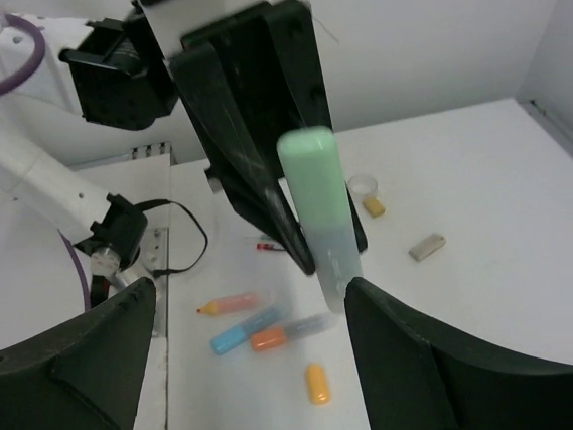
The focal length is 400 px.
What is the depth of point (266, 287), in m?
0.585
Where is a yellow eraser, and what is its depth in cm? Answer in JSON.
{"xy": [316, 379], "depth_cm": 47.7}
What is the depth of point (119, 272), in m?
0.537
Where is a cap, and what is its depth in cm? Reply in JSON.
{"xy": [269, 338], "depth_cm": 52.0}
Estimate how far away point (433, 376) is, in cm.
7.7
